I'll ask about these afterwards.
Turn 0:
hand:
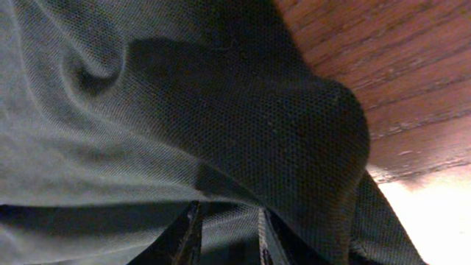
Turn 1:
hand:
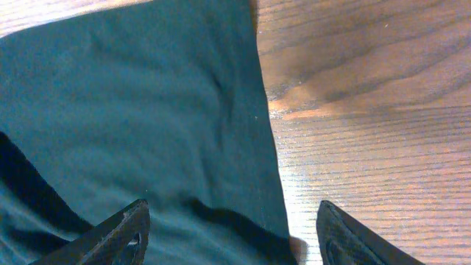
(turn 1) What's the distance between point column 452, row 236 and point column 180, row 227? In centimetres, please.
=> About 20.6 cm
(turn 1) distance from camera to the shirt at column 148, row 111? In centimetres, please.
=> About 22.1 cm
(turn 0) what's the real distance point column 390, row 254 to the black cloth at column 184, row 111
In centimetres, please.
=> About 7.8 cm
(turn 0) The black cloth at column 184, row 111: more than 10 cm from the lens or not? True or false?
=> False
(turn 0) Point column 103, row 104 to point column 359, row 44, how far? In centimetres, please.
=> About 8.5 cm
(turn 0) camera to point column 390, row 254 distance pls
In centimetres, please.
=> About 7.4 cm
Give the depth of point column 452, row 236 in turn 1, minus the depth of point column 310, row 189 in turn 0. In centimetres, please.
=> 9.7 cm
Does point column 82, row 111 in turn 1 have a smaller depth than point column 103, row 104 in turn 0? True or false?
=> False
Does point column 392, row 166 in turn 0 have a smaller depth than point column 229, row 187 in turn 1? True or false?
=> True
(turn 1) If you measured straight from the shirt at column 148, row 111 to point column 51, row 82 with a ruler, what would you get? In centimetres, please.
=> About 12.2 cm
